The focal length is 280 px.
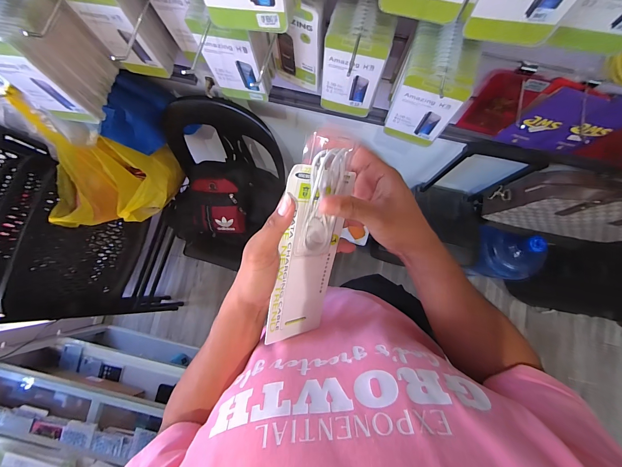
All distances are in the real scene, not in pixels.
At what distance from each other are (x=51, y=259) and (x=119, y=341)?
0.702m

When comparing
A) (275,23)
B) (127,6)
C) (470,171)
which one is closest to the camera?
(275,23)

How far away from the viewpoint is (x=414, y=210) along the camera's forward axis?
29.8cm

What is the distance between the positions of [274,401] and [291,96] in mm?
639

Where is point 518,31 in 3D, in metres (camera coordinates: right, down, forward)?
(0.306, -0.297, 0.420)

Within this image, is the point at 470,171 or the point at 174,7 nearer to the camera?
the point at 174,7

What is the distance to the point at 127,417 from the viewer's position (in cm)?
84.4

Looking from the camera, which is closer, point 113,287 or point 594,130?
point 594,130

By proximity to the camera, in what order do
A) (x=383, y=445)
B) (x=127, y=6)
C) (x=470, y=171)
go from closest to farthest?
(x=383, y=445)
(x=127, y=6)
(x=470, y=171)

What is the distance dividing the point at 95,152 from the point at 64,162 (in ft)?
0.240

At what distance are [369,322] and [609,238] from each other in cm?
83.2

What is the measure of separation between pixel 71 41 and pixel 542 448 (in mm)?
757

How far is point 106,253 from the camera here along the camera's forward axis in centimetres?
96.0

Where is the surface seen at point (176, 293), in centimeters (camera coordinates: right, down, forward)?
(-68.6, 30.3, 144.9)

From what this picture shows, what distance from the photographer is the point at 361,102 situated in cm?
50.0

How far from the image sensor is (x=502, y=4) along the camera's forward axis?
0.289 metres

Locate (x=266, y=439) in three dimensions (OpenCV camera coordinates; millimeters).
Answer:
(-34, 158, 218)

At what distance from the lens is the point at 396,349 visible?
278 millimetres

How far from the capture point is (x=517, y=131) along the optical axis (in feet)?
1.913

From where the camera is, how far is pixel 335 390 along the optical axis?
24.6 centimetres

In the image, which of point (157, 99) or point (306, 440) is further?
point (157, 99)

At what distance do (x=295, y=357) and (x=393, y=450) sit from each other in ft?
0.420

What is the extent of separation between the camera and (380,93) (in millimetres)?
553
